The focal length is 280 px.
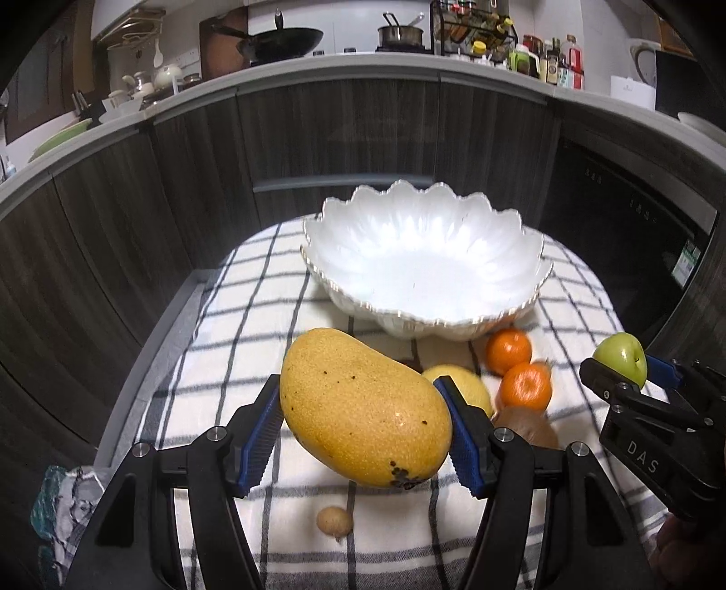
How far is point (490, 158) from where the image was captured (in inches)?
27.89

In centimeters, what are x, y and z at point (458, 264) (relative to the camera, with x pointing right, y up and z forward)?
(13.1, 5.8, 35.3)

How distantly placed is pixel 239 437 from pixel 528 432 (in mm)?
169

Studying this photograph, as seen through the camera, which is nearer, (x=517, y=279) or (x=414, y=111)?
(x=517, y=279)

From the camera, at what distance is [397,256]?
36.8 cm

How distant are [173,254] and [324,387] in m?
1.134

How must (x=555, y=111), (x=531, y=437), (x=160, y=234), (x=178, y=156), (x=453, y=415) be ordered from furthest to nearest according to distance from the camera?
(x=160, y=234)
(x=178, y=156)
(x=555, y=111)
(x=531, y=437)
(x=453, y=415)

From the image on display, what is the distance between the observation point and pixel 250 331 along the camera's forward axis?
0.281 m

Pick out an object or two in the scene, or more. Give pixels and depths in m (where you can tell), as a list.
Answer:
- crumpled cloth [59, 513]
- checked cloth [254, 317]: 0.297 m
- white scalloped bowl [426, 263]: 0.355 m
- apple [622, 363]
- small tan fruit [334, 521]: 0.135 m
- brown kiwi [528, 429]: 0.146 m

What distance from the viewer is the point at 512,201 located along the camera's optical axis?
2.624ft

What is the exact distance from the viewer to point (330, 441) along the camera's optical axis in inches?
3.23

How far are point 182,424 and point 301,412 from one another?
0.191 metres

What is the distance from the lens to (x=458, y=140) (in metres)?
0.686

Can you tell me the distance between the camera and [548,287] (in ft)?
1.053

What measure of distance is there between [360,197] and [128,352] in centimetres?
87.7

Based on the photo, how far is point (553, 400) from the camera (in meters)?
0.206

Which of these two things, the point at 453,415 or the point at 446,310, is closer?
the point at 453,415

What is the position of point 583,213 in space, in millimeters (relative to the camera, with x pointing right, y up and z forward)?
(625, 265, 556)
